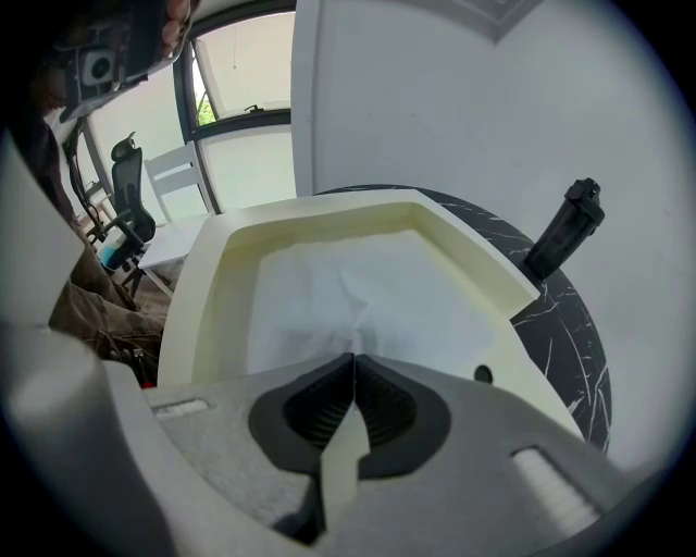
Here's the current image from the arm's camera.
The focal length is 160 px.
Does pixel (x=456, y=180) sit beyond the 200 cm mark from the camera?

No.

distance camera pixel (x=397, y=173)
[centimetres] Leave out the unit.

92.5

Is it pixel (x=467, y=178) or pixel (x=276, y=188) that's farther from the camera?

pixel (x=276, y=188)

From where this photo was taken, how far away is pixel (x=434, y=151)? [centimetres] Leave out the unit.

80.8

Which is the closer of the two, pixel (x=328, y=178) or pixel (x=235, y=187)?

pixel (x=328, y=178)

What distance is there between pixel (x=276, y=188) and pixel (x=456, y=180)? [centimetres] Leave out the unit.

142.1

